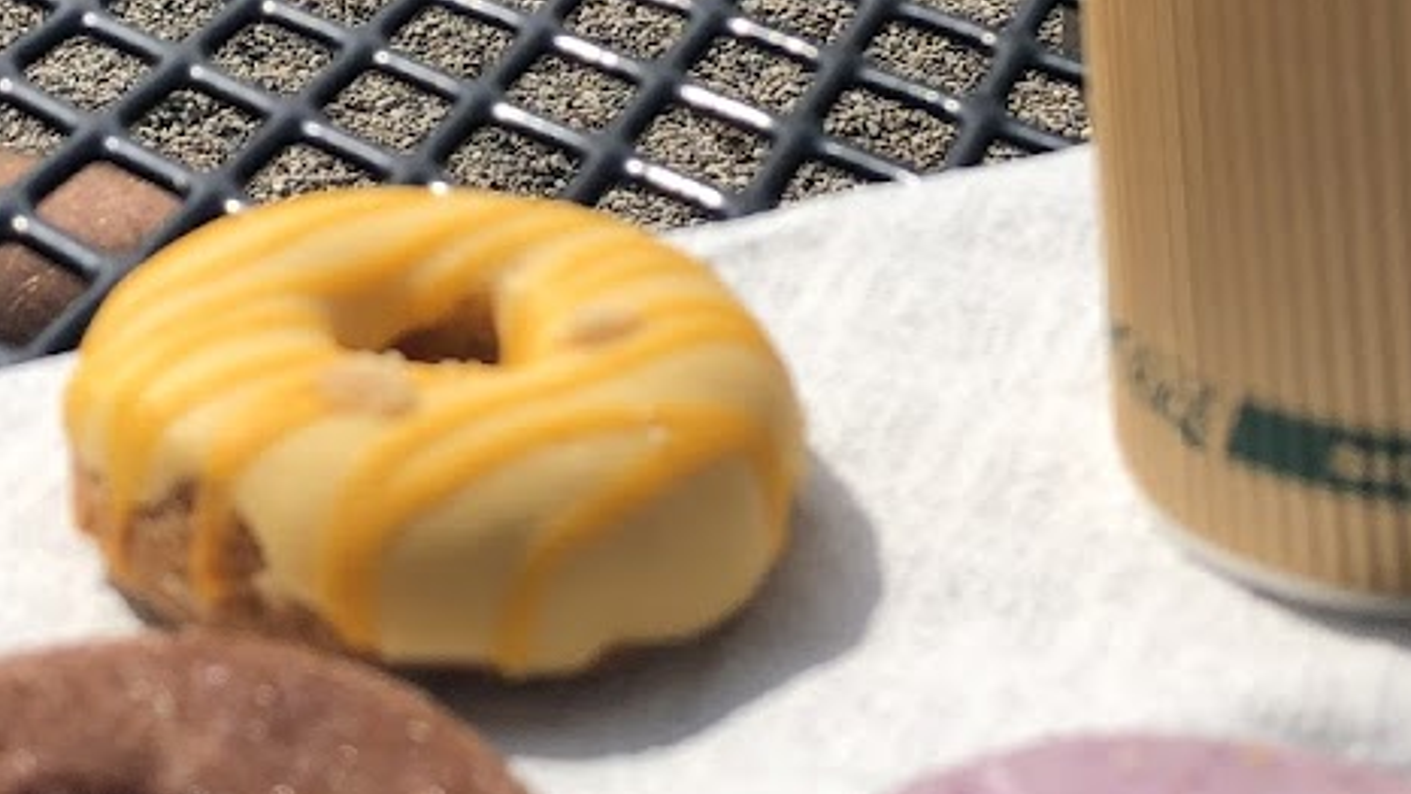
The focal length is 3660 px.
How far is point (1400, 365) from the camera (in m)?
0.335
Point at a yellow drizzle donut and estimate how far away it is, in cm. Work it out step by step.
Location: (434, 431)
Edges: (62, 410), (803, 447)
Apparent size = sqrt((803 - 62)^2 + (447 - 410)^2) = 742 px
Physical size: about 7.0 cm
Depth = focal length * physical size / apparent size = 3660 * 7.0 / 742 = 34.5 cm
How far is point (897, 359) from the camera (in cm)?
39.0
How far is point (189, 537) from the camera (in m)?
0.343
